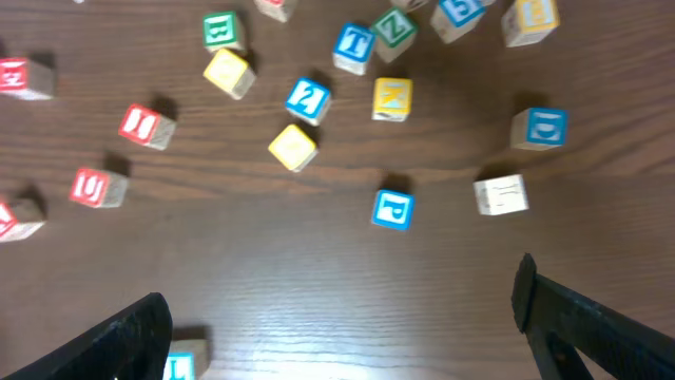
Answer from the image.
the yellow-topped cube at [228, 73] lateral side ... Left
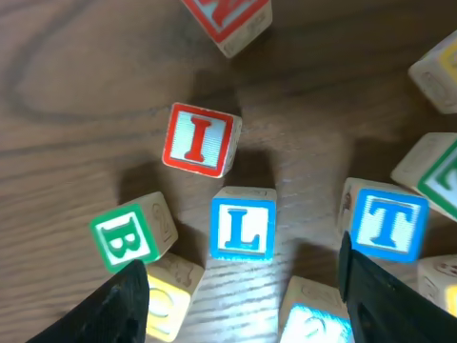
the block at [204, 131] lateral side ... Left
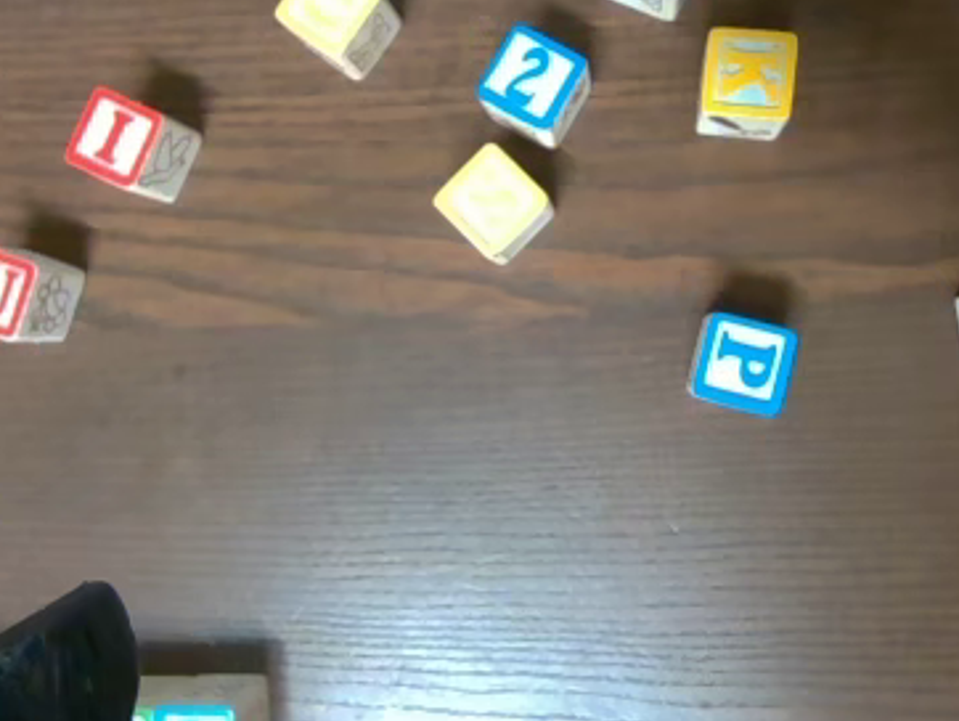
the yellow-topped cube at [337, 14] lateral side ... Left
